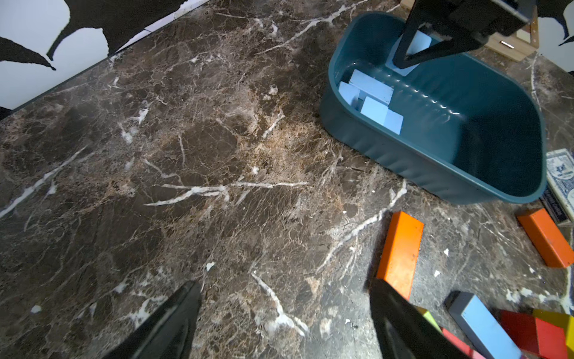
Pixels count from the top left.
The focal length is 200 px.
Query: If you stood in front of the camera facing into its lens, which hand would be on the side of the red block at x=515, y=322: left or right?
Result: left
Query: Suppose the gripper grabbed at its current spot and missed the low blue block at x=493, y=343; from the camera's view, was the miss to the right or left of the low blue block at x=493, y=343?
Result: left
